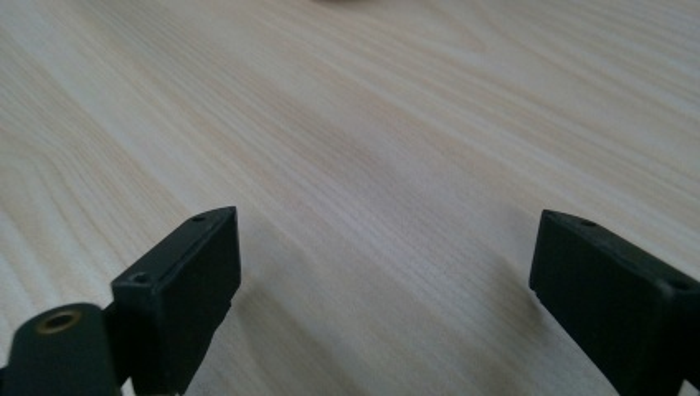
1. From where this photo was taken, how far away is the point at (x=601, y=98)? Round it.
0.14 m
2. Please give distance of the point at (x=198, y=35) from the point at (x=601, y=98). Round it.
0.17 m
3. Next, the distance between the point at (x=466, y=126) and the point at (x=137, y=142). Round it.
0.12 m
